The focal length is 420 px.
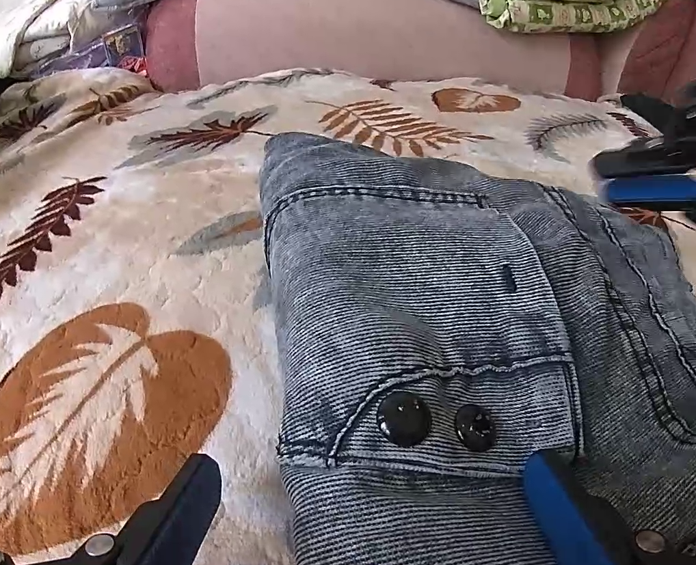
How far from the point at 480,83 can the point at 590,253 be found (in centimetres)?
53.7

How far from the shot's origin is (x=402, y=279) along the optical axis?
13.3 cm

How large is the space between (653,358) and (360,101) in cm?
39.6

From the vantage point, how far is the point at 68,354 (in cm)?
16.0

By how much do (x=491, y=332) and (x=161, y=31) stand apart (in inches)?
26.62

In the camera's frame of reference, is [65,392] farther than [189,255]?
No

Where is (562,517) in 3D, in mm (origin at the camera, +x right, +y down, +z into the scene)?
(48, 51, 74)

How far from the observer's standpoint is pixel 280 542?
10.8cm

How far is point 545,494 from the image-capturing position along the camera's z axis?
0.274ft

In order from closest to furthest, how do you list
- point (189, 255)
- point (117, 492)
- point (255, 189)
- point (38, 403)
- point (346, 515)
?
point (346, 515)
point (117, 492)
point (38, 403)
point (189, 255)
point (255, 189)

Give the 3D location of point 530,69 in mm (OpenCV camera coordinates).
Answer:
(303, -379, 606)

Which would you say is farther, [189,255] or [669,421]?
[189,255]

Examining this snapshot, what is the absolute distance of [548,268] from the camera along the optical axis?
5.48 inches

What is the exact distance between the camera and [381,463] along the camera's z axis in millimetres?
95

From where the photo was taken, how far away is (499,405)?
108 millimetres

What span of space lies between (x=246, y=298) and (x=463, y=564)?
148 millimetres

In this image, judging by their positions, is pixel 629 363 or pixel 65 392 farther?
pixel 65 392

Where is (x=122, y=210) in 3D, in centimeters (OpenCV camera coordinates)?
(-15.4, -5.4, 25.5)

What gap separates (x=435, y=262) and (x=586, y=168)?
0.31 m

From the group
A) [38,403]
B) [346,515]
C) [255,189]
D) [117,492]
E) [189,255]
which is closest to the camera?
[346,515]

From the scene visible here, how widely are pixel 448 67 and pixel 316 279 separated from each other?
606 mm

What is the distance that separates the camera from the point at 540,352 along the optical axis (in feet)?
0.38

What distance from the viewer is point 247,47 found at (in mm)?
551
